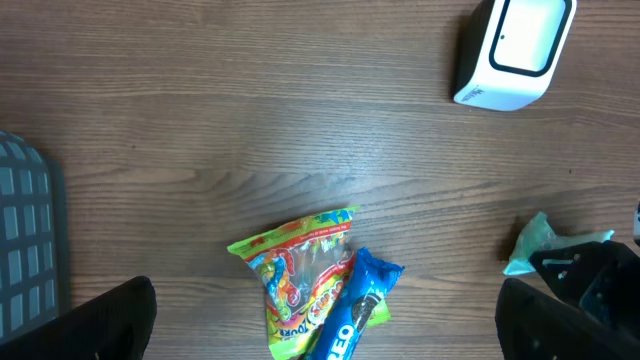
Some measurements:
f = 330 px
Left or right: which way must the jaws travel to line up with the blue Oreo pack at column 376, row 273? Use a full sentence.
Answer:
The lateral correction needed for the blue Oreo pack at column 376, row 273 is to the right.
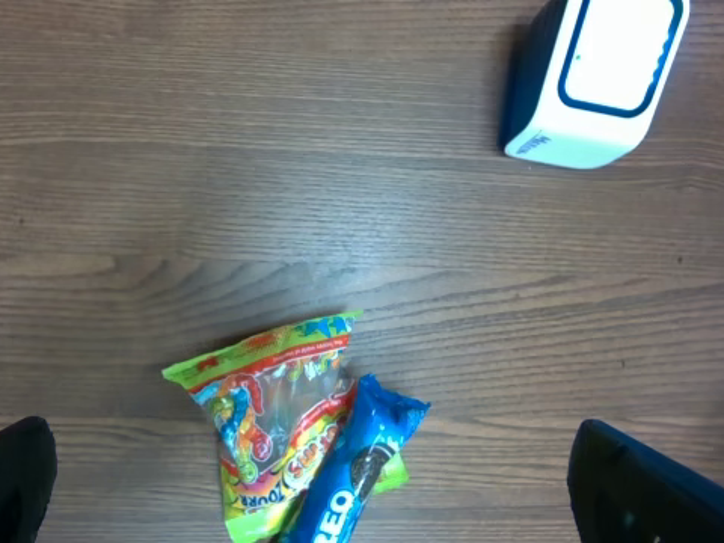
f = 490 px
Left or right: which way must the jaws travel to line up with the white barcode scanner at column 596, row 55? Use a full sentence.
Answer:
The lateral correction needed for the white barcode scanner at column 596, row 55 is to the right.
